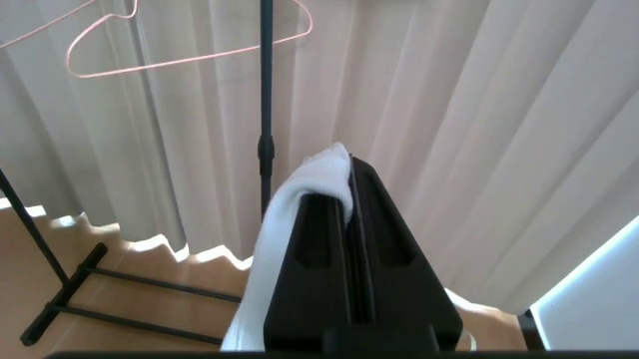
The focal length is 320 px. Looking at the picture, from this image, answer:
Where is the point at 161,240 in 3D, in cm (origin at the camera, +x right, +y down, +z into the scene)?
(-68.4, 27.8, 146.2)

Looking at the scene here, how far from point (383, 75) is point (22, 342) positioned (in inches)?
56.58

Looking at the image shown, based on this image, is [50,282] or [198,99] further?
[50,282]

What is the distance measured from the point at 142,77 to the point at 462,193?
993 mm

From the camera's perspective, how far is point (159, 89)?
91.9 cm

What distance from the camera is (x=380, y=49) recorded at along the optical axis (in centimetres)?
77.9

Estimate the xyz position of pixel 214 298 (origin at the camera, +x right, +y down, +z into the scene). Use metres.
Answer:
(-0.397, 0.476, 1.296)

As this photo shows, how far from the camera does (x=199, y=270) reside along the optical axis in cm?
138.8

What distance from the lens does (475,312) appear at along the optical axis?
4.575 feet

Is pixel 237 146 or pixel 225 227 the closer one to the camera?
pixel 237 146

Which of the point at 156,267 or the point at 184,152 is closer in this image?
the point at 184,152

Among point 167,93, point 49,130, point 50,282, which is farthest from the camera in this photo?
point 50,282

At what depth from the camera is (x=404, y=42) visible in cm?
75.2

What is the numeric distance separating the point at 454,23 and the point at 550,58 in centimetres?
22.5

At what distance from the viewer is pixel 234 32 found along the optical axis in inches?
31.24

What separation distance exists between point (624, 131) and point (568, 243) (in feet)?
1.442

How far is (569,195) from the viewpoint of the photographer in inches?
36.97

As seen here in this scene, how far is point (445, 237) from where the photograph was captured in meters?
1.142

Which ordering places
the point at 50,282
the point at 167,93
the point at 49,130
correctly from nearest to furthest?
the point at 167,93 < the point at 49,130 < the point at 50,282

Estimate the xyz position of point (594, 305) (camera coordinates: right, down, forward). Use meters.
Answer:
(0.897, 0.408, 1.034)

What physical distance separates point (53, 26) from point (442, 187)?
115.4 cm

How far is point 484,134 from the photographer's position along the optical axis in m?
0.860

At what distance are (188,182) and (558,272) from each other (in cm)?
135.3
